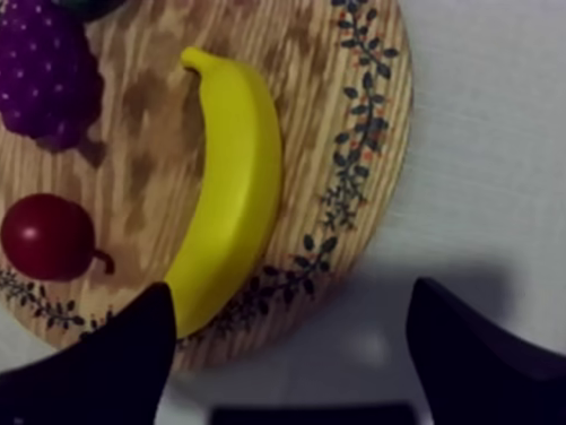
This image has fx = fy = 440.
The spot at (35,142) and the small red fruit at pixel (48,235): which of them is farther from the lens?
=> My answer is the spot at (35,142).
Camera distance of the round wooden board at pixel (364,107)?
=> Somewhere near 21.7 cm.
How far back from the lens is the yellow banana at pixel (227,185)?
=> It's 19.9 cm away.
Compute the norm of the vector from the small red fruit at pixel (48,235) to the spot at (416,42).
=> About 23.1 cm apart.
